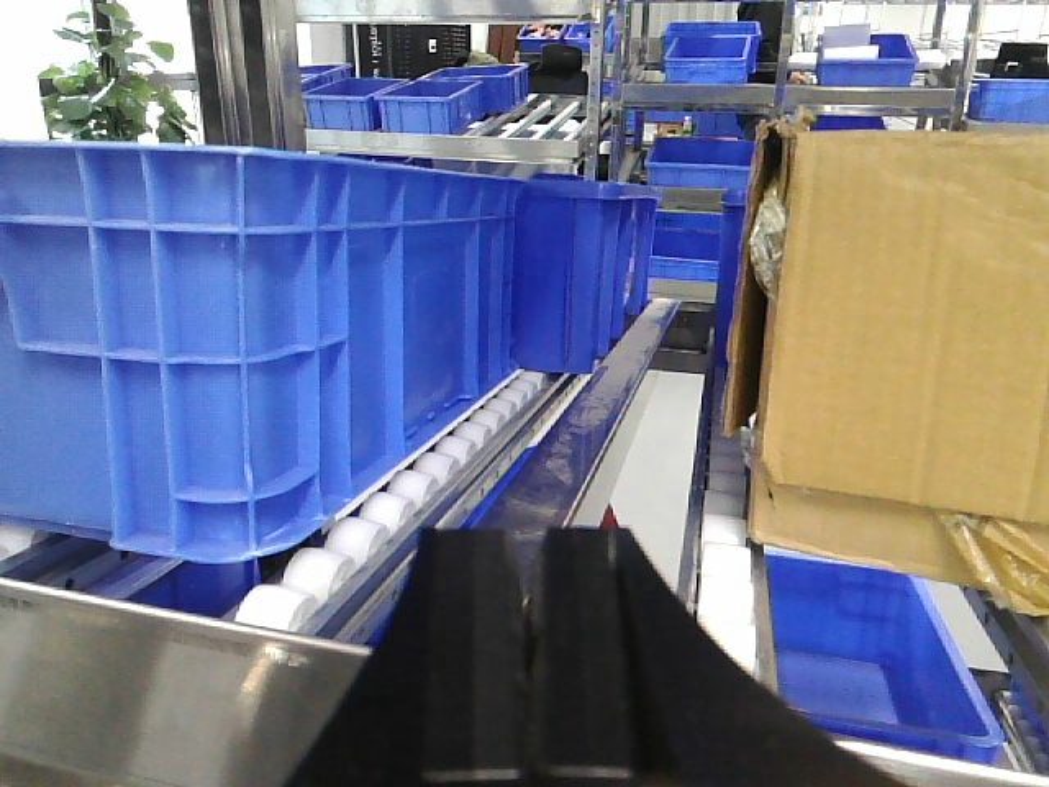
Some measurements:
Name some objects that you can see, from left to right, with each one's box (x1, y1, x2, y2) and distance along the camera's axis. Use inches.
- large blue plastic bin: [0, 143, 521, 562]; 13.9 in
- large blue plastic bin: [511, 177, 659, 372]; 30.2 in
- brown cardboard box: [726, 125, 1049, 612]; 15.4 in
- large blue plastic bin: [767, 551, 1003, 762]; 50.3 in

